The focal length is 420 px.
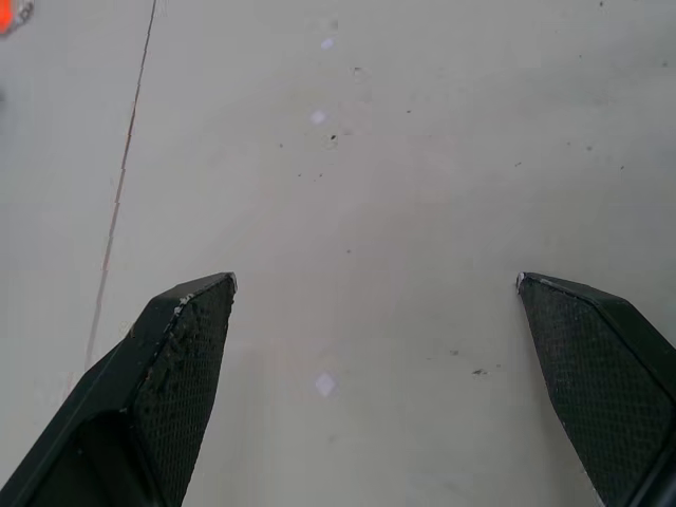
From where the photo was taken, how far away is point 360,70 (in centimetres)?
15.5

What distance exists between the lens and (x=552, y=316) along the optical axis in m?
0.086

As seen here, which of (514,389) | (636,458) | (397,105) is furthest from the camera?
(397,105)

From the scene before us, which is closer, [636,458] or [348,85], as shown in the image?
[636,458]

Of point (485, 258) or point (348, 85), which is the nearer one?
point (485, 258)

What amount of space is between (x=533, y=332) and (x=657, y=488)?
0.129ft

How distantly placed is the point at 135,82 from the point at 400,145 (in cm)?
15.8

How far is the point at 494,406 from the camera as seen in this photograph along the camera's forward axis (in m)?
0.098

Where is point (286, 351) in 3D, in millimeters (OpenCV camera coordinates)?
(-15, 28, 119)

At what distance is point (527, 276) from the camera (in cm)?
10.3

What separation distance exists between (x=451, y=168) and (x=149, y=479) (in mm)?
109

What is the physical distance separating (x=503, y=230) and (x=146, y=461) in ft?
0.321

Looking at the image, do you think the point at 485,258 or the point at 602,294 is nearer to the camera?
the point at 602,294

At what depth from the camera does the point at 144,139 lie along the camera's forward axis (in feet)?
0.638

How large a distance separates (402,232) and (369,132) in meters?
0.042

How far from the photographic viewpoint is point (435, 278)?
11.5cm

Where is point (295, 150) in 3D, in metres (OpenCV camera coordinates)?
(-0.016, -0.038, 0.152)

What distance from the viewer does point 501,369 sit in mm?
101

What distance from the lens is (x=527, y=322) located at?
0.338 feet

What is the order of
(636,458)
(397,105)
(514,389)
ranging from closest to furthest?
(636,458)
(514,389)
(397,105)

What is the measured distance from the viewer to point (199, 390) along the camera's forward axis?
75mm

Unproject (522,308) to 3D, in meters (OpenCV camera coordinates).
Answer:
(0.046, 0.014, 0.104)

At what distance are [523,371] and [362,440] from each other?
43 millimetres
